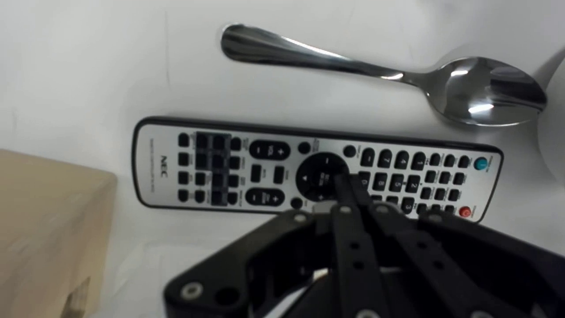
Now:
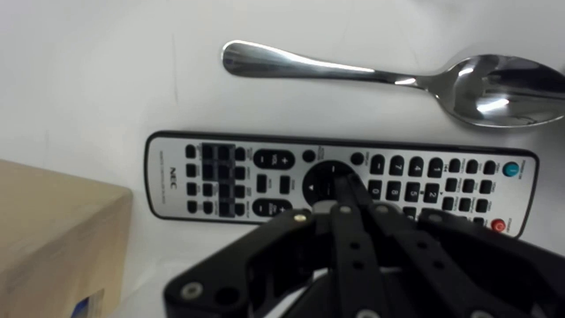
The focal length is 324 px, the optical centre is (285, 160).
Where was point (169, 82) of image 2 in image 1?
[159, 63]
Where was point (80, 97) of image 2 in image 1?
[55, 73]
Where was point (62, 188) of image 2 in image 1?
[39, 175]
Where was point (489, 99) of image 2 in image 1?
[479, 102]
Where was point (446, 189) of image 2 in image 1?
[426, 180]
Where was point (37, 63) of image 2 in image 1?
[0, 31]
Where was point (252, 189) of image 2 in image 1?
[246, 178]
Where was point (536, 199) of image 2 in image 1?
[497, 189]
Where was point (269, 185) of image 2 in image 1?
[263, 175]
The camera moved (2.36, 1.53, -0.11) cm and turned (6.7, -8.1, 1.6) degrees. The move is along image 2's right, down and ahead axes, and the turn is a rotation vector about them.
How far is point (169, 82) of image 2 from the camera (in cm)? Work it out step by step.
Match in image 1: (159, 63)
Lens distortion: small
Corrected for the turn = (159, 63) rotated by (-6.7, 8.1, -1.6) degrees = (210, 109)
Disparity in x = 210 - 169 = 41 px
Pixels from centre = 210 - 285 = -75 px
Depth = (focal length × move right - pixels from centre × move ahead) / disparity = (324 × 2.36 - (-75) × (-0.11)) / 41 = (764.64 - 8.25) / 41 = 756.39 / 41 = 18.4 cm
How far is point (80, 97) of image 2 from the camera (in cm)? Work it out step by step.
Match in image 1: (55, 73)
Lens distortion: small
Corrected for the turn = (55, 73) rotated by (-6.7, 8.1, -1.6) degrees = (120, 123)
Disparity in x = 120 - 80 = 40 px
Pixels from centre = 120 - 285 = -165 px
Depth = (focal length × move right - pixels from centre × move ahead) / disparity = (324 × 2.36 - (-165) × (-0.11)) / 40 = (764.64 - 18.15) / 40 = 746.49 / 40 = 18.7 cm
